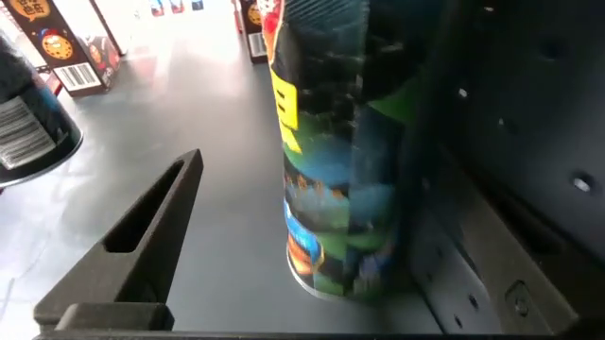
- Can you tell if the can at 350,161 is more than 30 cm away from the camera?
- no
- Checking: how far is the spot at pixel 533,273 from my camera right now? Reply in plain English.
- I'd say 7.3 cm.
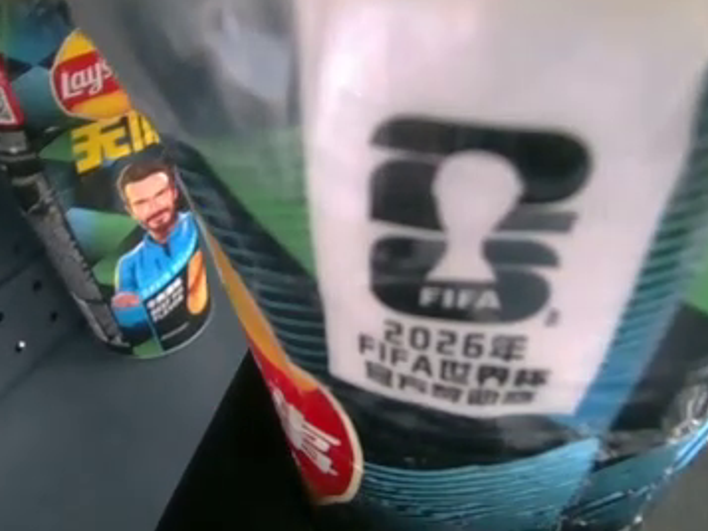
- Can you tell if the spot at pixel 129,486 is more than 20 cm away from the camera?
- yes
- Checking: how far is the spot at pixel 161,379 from my camera right now? Reply in plain English.
- I'd say 34.4 cm.
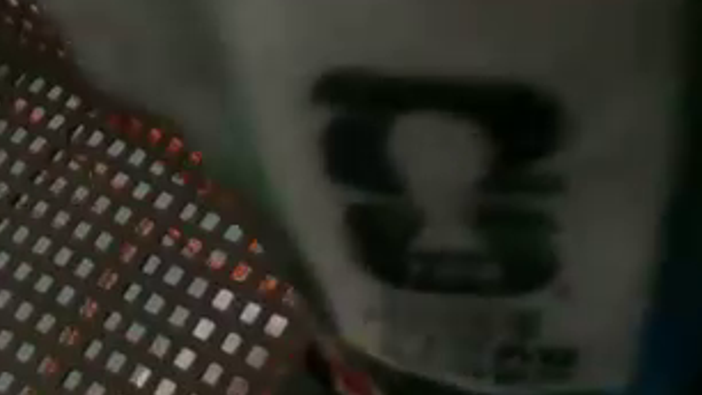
- Can you tell if the spot at pixel 21,168 is more than 20 cm away from the camera?
- yes
- Checking: how far is the spot at pixel 40,44 from my camera right now? Reply in plain English.
- I'd say 33.1 cm.
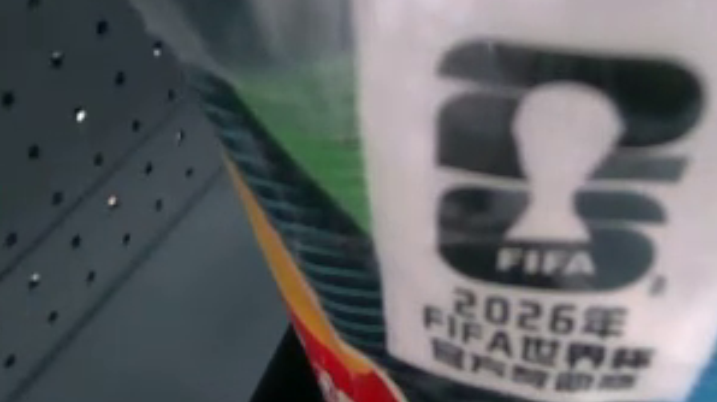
- Can you tell if the spot at pixel 188,268 is more than 50 cm away from the camera?
- no
- Checking: how far is the spot at pixel 37,292 from my camera right now? Reply in plain English.
- I'd say 33.1 cm.
